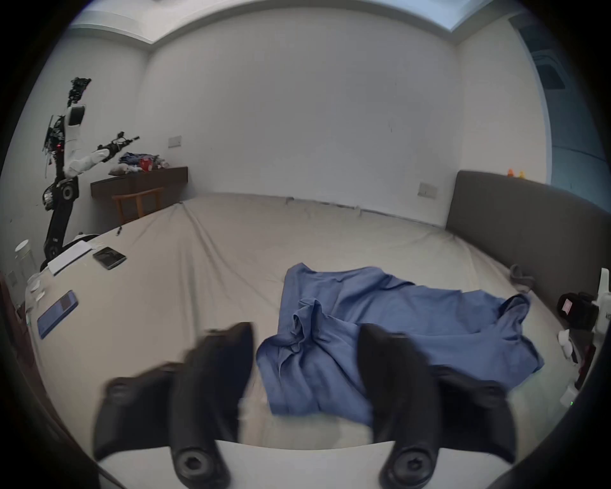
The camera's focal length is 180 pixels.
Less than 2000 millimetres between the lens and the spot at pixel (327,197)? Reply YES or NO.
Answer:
YES
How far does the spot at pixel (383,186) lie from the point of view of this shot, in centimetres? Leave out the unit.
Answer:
120.8
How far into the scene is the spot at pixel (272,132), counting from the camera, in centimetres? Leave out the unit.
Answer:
113.7
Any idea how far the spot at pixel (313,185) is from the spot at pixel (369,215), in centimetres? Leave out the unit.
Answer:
45.7
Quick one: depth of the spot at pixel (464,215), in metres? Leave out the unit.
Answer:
0.981
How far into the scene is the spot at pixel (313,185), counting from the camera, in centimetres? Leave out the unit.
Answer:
126.5
